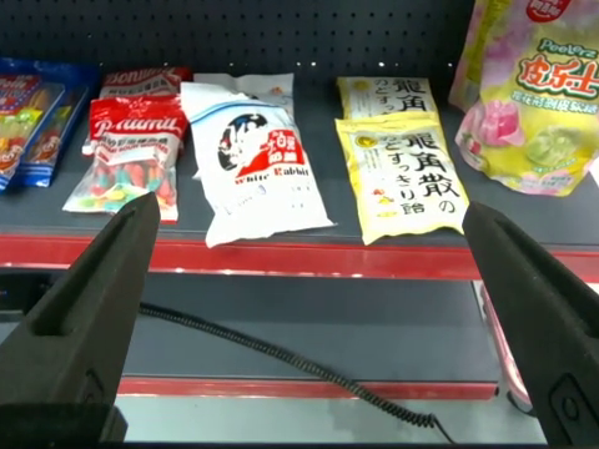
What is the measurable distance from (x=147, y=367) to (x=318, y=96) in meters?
0.473

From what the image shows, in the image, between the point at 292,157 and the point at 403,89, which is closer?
the point at 292,157

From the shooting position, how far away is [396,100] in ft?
1.624

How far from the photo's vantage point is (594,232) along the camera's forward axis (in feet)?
1.368

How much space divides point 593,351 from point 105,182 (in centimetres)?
41.0

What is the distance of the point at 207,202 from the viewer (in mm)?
413

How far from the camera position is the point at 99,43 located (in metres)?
0.503

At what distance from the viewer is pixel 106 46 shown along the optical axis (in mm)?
506

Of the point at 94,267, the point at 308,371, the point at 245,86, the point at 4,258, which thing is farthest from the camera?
the point at 308,371

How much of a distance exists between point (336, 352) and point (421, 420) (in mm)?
155

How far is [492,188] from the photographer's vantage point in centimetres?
44.7

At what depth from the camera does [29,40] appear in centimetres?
50.1

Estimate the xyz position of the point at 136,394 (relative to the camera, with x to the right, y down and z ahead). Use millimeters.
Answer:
(-252, 264, 623)

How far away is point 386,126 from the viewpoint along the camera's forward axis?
47.4 centimetres

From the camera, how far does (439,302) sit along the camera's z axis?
0.712 metres

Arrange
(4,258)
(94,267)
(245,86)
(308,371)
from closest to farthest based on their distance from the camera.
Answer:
(94,267) < (4,258) < (245,86) < (308,371)

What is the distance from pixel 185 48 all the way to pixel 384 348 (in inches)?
20.58

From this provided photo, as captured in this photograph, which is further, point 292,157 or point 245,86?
point 245,86

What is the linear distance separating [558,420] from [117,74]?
569 mm

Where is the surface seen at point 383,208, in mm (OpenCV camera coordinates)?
(80, -14, 398)

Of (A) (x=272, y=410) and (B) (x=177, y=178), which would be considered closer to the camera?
(B) (x=177, y=178)

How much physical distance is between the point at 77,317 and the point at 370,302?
65.7 centimetres

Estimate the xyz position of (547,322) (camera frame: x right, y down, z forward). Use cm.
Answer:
(5.5, 2.2, 9.2)
